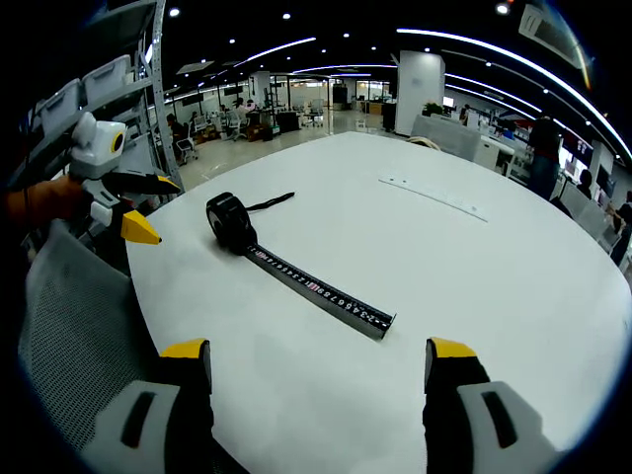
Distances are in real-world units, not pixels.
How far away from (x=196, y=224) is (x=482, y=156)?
3206 mm

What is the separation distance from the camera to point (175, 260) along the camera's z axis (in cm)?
30.5

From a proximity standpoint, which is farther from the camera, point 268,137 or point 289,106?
point 289,106

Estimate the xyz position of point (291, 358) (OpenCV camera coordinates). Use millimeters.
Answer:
(-28, 117, 189)

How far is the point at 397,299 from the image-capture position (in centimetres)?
24.0

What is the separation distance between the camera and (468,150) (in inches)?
33.15

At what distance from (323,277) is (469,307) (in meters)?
0.21

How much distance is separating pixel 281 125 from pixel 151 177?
16.823ft

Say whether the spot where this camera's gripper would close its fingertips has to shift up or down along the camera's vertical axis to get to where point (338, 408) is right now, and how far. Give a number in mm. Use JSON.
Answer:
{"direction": "down", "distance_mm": 89}

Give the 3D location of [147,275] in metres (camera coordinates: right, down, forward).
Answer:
(-0.308, 0.056, 0.277)

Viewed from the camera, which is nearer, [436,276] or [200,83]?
[436,276]

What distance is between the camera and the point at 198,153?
3.97 meters

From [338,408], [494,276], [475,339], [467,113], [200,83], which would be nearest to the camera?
[338,408]

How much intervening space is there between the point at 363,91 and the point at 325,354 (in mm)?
6876

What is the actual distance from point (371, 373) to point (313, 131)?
5.14 metres

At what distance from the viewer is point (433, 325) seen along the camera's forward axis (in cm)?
20.6

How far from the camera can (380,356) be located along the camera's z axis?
186 millimetres

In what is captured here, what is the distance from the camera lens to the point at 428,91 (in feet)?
11.23

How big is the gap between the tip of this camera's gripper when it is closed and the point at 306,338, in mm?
93

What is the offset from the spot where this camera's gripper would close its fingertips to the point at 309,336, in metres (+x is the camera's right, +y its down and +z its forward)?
(-0.015, 0.038, 0.084)

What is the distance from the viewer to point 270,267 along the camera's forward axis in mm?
279

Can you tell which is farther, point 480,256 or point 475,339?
point 480,256

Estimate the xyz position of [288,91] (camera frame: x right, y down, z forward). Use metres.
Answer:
(-0.891, -4.421, 4.830)

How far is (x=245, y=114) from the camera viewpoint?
162.84 inches

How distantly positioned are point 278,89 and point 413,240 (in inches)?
256.90

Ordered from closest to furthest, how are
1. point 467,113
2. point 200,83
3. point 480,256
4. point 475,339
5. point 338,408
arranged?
point 338,408, point 475,339, point 480,256, point 467,113, point 200,83

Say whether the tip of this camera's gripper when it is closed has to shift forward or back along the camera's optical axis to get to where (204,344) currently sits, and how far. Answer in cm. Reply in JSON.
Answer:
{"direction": "back", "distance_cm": 3.5}
